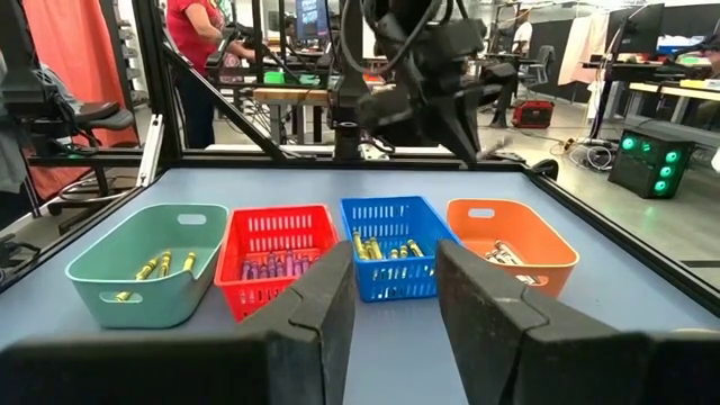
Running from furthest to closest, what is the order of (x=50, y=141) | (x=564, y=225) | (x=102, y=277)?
(x=50, y=141) > (x=564, y=225) > (x=102, y=277)

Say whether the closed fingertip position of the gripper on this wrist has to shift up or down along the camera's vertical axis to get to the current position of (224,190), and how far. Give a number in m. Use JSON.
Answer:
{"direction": "up", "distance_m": 0.040}

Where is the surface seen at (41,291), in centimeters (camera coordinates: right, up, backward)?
(-32.2, -9.0, -36.7)

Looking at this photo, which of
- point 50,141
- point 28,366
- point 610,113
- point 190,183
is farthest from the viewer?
point 610,113

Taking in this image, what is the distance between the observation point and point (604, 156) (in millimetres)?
3667

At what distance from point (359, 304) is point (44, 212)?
286.7 cm

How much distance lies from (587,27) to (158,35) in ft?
14.21

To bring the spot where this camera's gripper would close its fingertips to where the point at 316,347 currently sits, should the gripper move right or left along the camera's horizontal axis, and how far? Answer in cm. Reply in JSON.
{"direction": "left", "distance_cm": 1.7}

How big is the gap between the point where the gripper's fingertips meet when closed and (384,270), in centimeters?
23.6

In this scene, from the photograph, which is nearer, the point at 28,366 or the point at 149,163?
the point at 28,366

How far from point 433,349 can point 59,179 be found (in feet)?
10.28

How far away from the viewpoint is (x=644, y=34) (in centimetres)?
329.3

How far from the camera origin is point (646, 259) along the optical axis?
1.468 feet

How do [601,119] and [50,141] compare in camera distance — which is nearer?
[50,141]

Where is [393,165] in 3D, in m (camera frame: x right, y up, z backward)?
(0.070, 0.078, -0.766)

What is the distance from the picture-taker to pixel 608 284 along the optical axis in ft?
1.33

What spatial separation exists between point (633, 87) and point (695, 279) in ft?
12.50

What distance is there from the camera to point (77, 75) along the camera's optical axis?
263.3 centimetres

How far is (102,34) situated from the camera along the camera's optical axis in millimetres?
2917

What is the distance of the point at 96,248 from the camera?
339mm

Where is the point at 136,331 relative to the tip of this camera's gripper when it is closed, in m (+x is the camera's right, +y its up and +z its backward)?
(-0.205, -0.093, -0.208)

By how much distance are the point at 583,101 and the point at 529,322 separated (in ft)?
17.25

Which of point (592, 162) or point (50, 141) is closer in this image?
point (50, 141)

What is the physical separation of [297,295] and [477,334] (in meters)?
0.04

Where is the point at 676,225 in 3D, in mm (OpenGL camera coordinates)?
(2258, -158, -2586)

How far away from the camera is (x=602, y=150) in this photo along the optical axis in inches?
144.77

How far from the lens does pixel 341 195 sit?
0.63m
